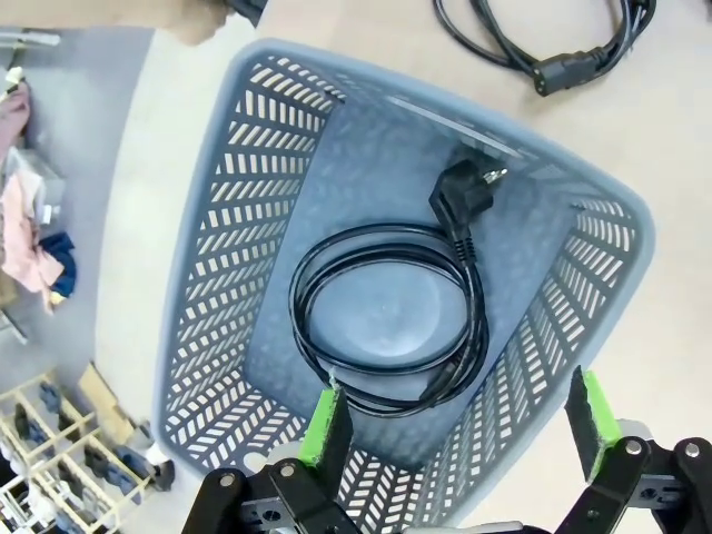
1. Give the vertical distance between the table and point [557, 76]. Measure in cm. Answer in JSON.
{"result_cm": 4.0}
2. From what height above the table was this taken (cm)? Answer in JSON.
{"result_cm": 30.0}
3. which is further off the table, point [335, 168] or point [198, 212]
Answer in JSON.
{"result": "point [198, 212]"}
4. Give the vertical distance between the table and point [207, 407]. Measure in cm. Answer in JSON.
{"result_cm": 6.3}
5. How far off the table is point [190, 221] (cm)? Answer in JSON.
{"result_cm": 12.2}
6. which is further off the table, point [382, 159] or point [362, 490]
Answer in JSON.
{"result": "point [362, 490]"}
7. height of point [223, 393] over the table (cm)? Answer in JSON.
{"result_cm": 3.6}
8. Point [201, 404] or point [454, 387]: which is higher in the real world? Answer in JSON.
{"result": "point [201, 404]"}
